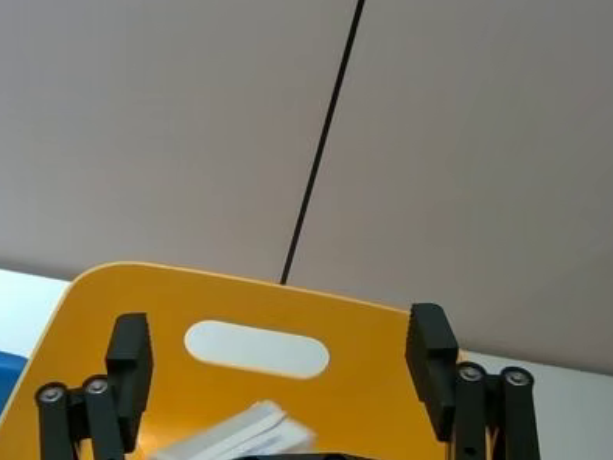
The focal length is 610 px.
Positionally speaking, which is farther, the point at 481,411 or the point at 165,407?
the point at 165,407

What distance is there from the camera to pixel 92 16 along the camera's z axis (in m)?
0.365

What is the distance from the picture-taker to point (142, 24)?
0.369 metres

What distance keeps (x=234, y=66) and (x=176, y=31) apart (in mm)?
40

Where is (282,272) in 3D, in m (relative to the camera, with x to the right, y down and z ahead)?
(-0.019, 0.034, 0.478)

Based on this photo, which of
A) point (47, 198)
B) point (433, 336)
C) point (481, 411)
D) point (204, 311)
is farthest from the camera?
point (47, 198)

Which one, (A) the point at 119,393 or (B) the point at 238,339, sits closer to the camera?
(A) the point at 119,393

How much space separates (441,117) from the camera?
41.1 centimetres

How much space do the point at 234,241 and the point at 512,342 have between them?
0.254 meters

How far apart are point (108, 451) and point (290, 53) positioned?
29.9 cm

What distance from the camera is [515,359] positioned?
0.538 m

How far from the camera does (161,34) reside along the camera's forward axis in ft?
1.226

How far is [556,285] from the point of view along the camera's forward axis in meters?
0.491

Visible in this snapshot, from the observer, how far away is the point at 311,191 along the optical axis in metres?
0.441

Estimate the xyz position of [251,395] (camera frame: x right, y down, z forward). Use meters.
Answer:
(-0.031, 0.091, 0.331)

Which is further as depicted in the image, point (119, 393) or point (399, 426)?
point (399, 426)

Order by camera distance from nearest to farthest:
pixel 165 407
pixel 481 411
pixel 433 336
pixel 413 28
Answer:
1. pixel 481 411
2. pixel 433 336
3. pixel 165 407
4. pixel 413 28

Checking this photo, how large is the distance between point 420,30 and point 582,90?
0.113m

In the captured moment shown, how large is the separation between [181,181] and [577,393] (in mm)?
342

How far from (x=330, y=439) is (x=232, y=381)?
0.220 ft

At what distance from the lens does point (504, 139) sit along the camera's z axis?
1.379ft

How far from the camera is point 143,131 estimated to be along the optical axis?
40.9cm

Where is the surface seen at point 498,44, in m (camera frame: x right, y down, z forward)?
(0.116, -0.112, 0.385)
